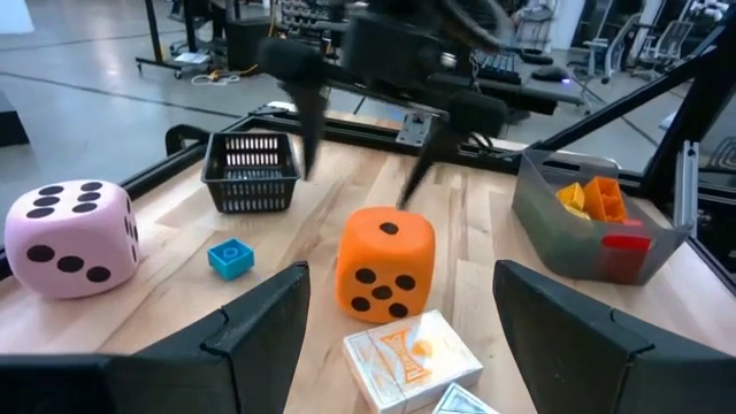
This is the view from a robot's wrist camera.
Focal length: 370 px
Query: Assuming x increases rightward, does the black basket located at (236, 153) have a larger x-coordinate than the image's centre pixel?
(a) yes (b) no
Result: (b) no
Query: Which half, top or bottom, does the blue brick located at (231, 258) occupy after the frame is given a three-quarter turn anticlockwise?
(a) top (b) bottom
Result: (a) top
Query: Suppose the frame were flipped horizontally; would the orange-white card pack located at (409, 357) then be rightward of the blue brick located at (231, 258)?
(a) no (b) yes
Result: (a) no
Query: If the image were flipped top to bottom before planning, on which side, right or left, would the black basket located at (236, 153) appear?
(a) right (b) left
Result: (b) left
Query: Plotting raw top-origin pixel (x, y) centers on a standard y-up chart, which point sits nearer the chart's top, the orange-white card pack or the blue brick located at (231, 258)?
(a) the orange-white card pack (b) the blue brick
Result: (a) the orange-white card pack
